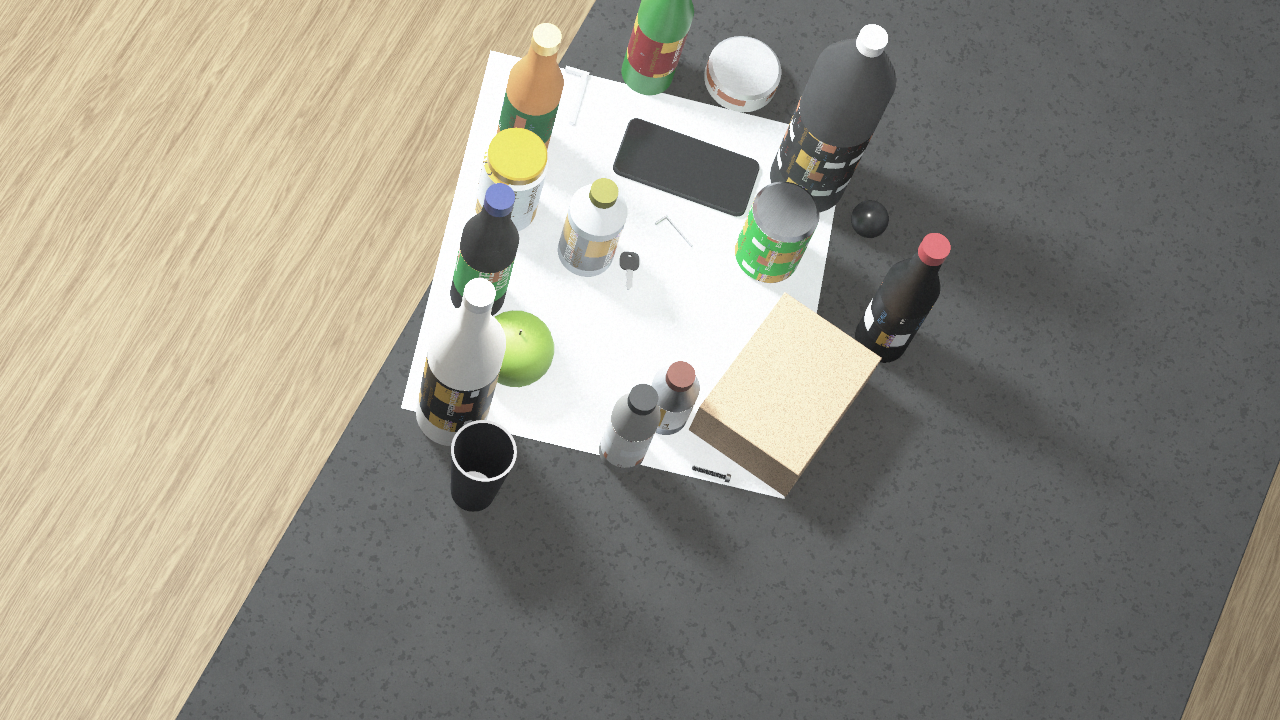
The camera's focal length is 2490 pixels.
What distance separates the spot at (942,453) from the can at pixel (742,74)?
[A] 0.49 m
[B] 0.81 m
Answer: [A] 0.49 m
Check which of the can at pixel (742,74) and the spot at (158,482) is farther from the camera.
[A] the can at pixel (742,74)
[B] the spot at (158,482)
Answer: [B] the spot at (158,482)
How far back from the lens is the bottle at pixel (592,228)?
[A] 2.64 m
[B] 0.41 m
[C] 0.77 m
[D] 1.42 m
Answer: [A] 2.64 m
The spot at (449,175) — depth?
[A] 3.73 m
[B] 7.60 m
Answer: [A] 3.73 m
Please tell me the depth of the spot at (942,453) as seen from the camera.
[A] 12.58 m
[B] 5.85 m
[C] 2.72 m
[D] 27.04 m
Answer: [C] 2.72 m
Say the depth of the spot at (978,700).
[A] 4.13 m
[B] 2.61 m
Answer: [B] 2.61 m
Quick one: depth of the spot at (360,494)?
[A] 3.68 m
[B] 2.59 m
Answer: [B] 2.59 m
